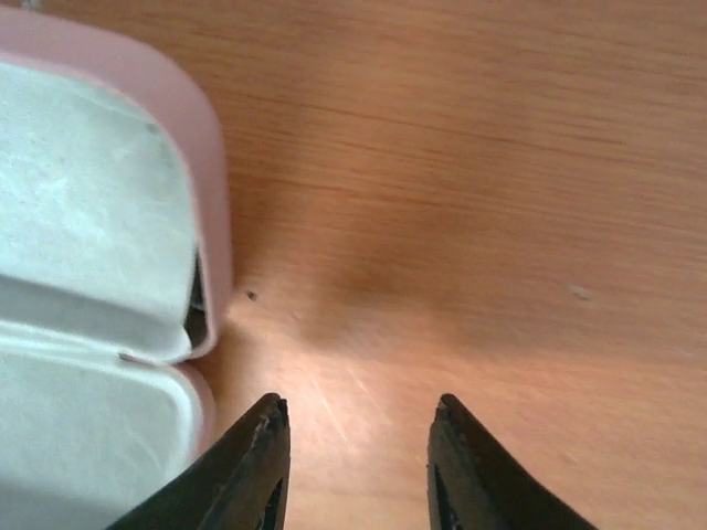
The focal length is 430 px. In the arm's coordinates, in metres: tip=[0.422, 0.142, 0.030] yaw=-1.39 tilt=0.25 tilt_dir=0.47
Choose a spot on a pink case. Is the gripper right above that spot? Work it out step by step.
Pink case: at (112, 142)
Spot straight below the gripper: (365, 369)
Offset right in the picture: about -0.040 m
Offset up in the picture: about 0.057 m
Picture right, in the arm's axes = (cos(yaw), sin(yaw)) = (cos(-1.39), sin(-1.39)) = (0.180, -0.984)
Picture up, in the arm's axes = (-sin(yaw), cos(yaw)) = (0.984, 0.180)
Move = offset right * picture right + offset up * picture up = -0.040 * (0.180, -0.984) + 0.057 * (0.984, 0.180) = (0.049, 0.050) m
New position = tip + move = (0.422, 0.142) + (0.049, 0.050) = (0.471, 0.192) m
Length of the move = sqrt(0.049^2 + 0.050^2) = 0.070 m
Lined up (within 0.02 m)? 0.070 >= 0.02, so no
